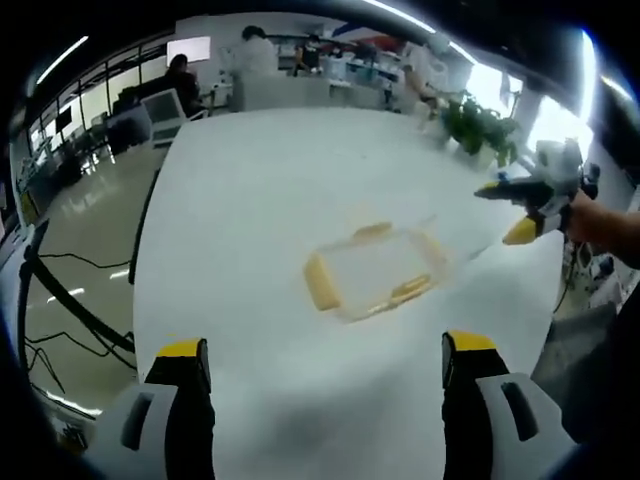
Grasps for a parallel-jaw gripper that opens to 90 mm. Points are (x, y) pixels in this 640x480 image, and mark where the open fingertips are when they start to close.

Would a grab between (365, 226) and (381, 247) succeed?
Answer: Yes

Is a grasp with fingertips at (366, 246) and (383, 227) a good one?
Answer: No

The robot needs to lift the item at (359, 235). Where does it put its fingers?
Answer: [[364, 224], [376, 252]]

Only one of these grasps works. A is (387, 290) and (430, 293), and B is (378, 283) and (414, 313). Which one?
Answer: B

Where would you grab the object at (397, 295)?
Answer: [[402, 282], [415, 302]]

